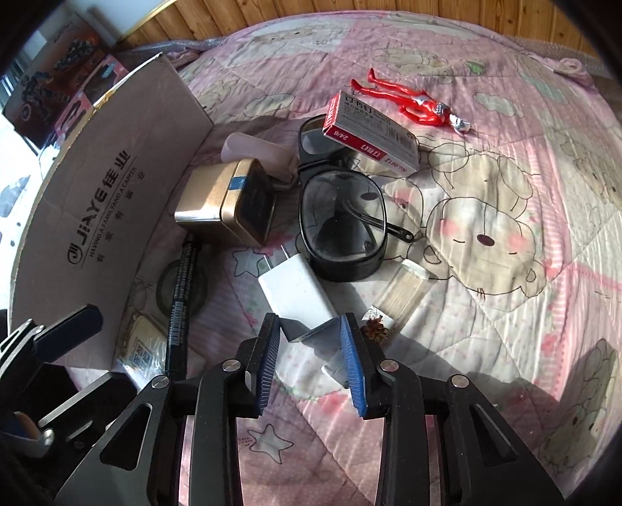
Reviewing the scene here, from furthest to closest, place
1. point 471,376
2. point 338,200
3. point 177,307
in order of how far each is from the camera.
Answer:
point 338,200 → point 177,307 → point 471,376

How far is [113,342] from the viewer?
0.568ft

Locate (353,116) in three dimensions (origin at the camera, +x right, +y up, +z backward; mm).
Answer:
(29, 89, -132)

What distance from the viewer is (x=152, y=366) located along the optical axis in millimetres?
129

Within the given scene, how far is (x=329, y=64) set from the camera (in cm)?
24.0

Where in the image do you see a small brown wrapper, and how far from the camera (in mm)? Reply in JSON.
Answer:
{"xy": [374, 325], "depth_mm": 130}

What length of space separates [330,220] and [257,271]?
6.0 centimetres

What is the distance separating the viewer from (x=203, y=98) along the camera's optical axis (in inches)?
11.48

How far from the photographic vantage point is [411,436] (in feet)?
0.143

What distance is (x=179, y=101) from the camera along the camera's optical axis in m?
0.182

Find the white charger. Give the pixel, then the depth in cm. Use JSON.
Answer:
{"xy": [297, 290], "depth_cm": 13.0}

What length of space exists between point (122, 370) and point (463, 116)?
1.352 feet

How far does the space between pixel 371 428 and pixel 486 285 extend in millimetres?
111

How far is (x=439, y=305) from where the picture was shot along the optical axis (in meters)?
0.124

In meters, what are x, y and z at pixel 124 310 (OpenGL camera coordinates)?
(-0.185, -0.053, -0.186)

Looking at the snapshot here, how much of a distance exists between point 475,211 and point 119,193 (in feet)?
0.936

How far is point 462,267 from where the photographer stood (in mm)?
127

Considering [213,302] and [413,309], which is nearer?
[413,309]

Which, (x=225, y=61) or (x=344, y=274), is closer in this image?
(x=344, y=274)

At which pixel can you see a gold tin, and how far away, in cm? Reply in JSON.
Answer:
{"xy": [225, 202], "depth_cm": 13.1}

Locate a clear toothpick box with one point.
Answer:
(404, 296)
